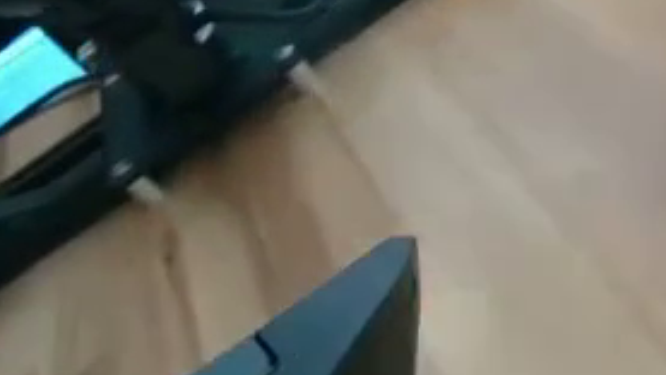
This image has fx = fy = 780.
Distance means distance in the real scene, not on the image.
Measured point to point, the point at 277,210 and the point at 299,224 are 0.8 inches apart.
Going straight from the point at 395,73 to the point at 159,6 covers 5.0 inches.
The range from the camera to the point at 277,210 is 15.2 inches.
